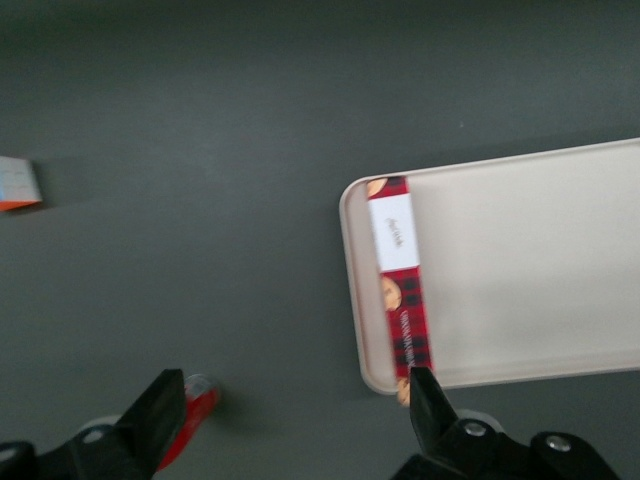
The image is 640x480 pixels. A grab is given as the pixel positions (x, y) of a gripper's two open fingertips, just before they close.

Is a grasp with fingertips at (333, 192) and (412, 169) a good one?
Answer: No

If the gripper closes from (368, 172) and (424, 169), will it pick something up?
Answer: No

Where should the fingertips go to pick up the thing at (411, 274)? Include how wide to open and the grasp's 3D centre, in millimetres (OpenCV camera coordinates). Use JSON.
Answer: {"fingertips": [[371, 294], [428, 285]], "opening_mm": 60, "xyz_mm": [81, 47, 411]}

